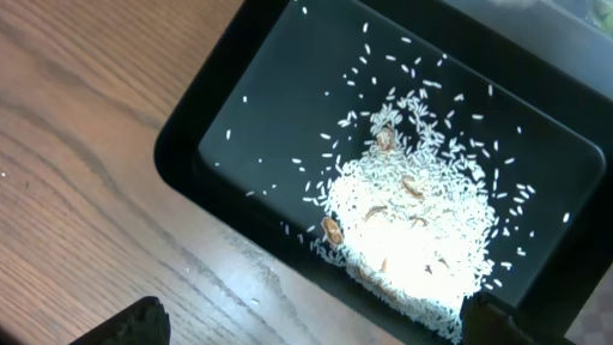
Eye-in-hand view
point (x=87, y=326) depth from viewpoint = 29.1 cm
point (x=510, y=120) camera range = 26.6 cm
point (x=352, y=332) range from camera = 27.3 cm
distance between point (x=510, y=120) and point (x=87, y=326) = 34.3 cm
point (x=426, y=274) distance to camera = 26.5 cm
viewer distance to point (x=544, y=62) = 23.2 cm
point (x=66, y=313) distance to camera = 29.3 cm
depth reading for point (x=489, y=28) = 23.4 cm
